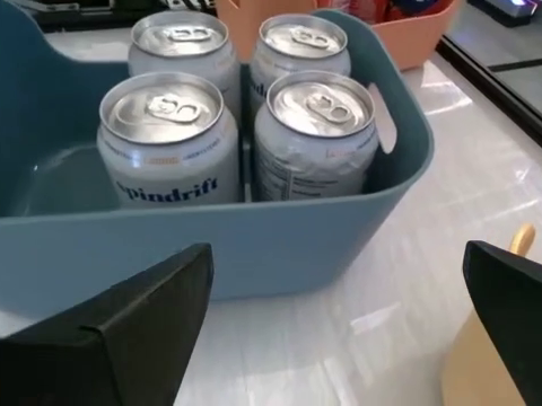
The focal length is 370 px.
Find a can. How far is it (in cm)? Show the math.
Position in the image: (316, 133)
Endpoints: (255, 135), (377, 135)
Size in pixels = 377 - 255 = 122 px
Real size ~ 6.5 cm
Distance from the camera = focal length * real size / size in pixels = 370 * 6.5 / 122 = 19.7 cm
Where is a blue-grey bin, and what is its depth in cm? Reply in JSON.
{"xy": [31, 263], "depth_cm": 16.8}
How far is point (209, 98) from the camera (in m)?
0.188
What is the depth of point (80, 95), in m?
0.298
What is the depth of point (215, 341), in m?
0.230
